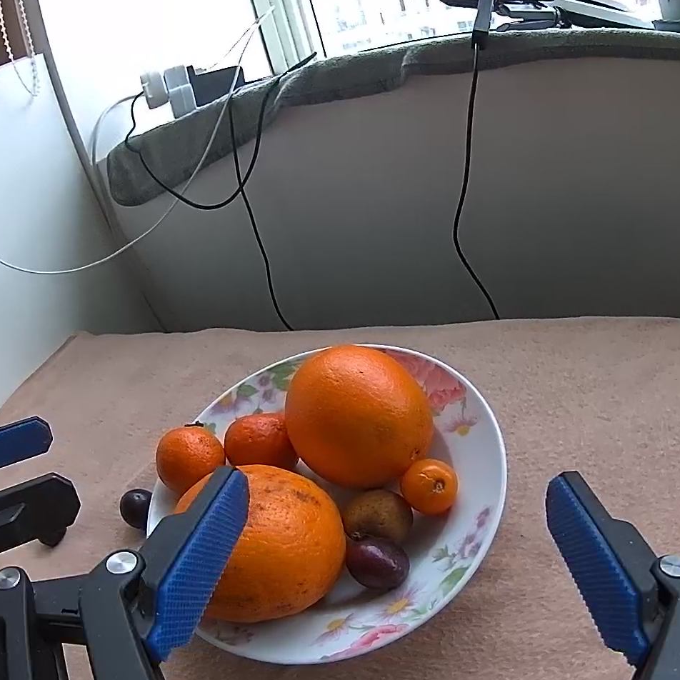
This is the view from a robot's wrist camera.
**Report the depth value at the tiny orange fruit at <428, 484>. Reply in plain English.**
The depth of the tiny orange fruit at <428, 484> is 173 mm.

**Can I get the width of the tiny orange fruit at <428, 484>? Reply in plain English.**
To fit around the tiny orange fruit at <428, 484>, the fingers should spread 24 mm.

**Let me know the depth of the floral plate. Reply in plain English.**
In camera coordinates, the floral plate has a depth of 145 mm.

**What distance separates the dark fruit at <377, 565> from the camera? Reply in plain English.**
The camera is separated from the dark fruit at <377, 565> by 153 mm.

